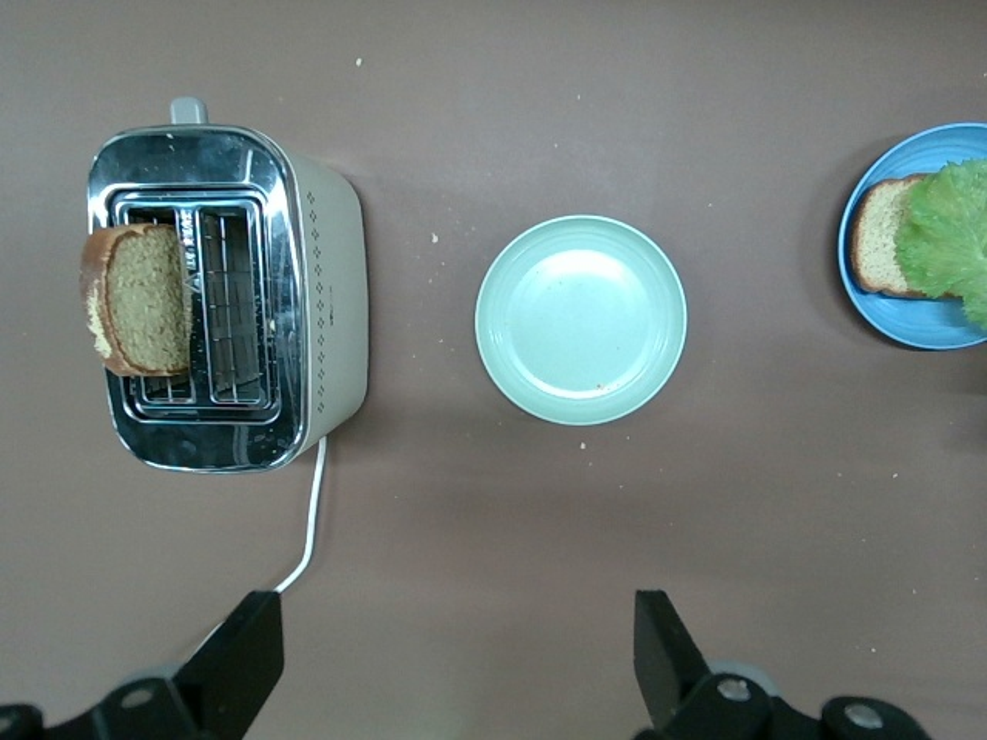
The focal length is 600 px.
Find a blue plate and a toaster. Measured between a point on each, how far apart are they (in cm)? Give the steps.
Blue plate: at (927, 324), depth ≈ 56.1 cm
Toaster: at (266, 219), depth ≈ 41.0 cm
Difference in the image plane ≈ 57.0 cm
Depth difference = 56.1 - 41.0 = 15.1 cm
Total distance = sqrt(difference in the image plane^2 + depth difference^2) = sqrt(57.0^2 + 15.1^2) = 59.0 cm
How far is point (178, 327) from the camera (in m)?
0.44
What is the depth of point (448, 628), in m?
0.65
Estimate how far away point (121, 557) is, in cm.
66.1
